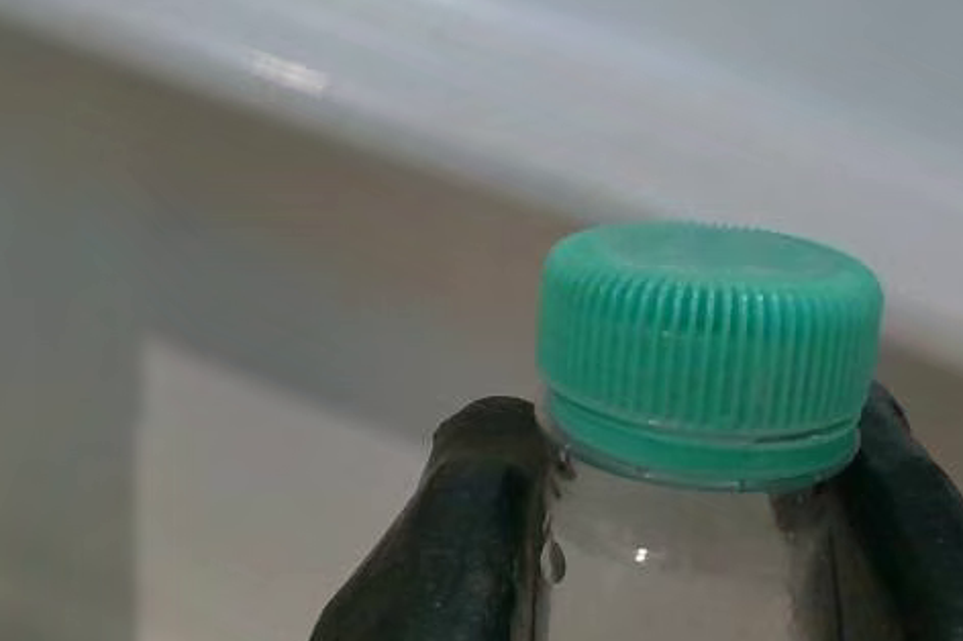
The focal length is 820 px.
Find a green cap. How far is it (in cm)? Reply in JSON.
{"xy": [706, 354], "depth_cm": 6.4}
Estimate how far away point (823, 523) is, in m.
0.07
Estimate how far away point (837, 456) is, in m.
0.07
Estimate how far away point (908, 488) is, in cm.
7.1
